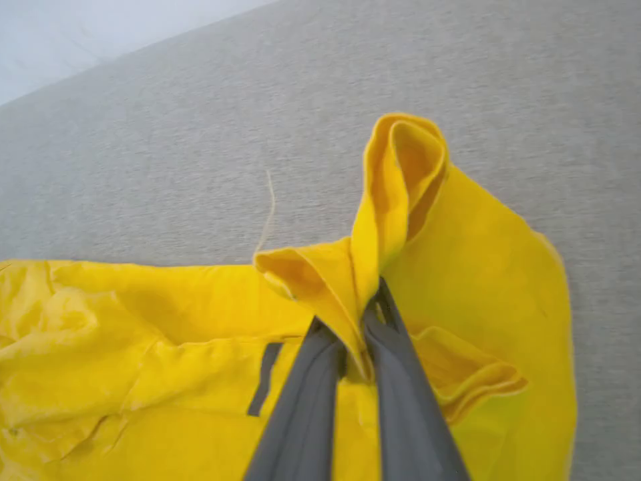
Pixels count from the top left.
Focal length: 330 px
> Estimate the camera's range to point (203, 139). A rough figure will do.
around 27 centimetres
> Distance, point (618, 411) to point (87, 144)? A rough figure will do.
around 45 centimetres
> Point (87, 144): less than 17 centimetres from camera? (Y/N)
N
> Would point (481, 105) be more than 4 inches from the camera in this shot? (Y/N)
Y
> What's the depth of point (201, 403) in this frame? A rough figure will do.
around 17 centimetres
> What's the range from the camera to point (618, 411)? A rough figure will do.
around 12 centimetres
